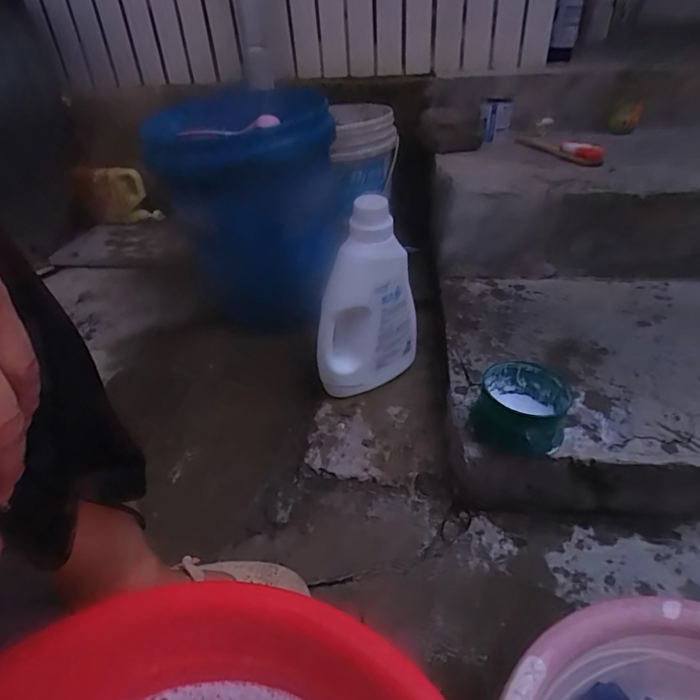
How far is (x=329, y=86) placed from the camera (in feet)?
3.908

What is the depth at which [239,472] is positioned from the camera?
0.654 metres

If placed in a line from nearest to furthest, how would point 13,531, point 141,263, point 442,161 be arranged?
point 13,531 < point 442,161 < point 141,263

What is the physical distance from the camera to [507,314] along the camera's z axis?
2.621ft

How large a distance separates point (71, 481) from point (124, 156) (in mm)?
1227

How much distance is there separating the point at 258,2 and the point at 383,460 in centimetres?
102.4

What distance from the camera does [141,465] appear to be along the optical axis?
1.183 feet

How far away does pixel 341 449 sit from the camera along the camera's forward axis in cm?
65.7

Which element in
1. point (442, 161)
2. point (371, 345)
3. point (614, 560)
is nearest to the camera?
point (614, 560)

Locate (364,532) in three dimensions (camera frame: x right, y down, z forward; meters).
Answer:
(0.019, 0.232, 0.597)

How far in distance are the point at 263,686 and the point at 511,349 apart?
0.536m

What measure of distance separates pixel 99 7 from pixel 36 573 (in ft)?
4.180

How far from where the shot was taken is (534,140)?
3.419ft

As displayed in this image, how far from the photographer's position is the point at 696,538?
0.586 metres

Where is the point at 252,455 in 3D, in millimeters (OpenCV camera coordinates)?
(-140, 151, 673)

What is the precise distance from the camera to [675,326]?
74.2 cm

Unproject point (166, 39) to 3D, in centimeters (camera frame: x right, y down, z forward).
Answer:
(-44.1, -74.8, 113.0)

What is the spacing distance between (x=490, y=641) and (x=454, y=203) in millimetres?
708

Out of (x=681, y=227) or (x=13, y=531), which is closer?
(x=13, y=531)

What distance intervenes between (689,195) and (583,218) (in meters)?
0.158

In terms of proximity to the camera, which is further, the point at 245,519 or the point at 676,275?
the point at 676,275

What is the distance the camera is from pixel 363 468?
2.084 ft
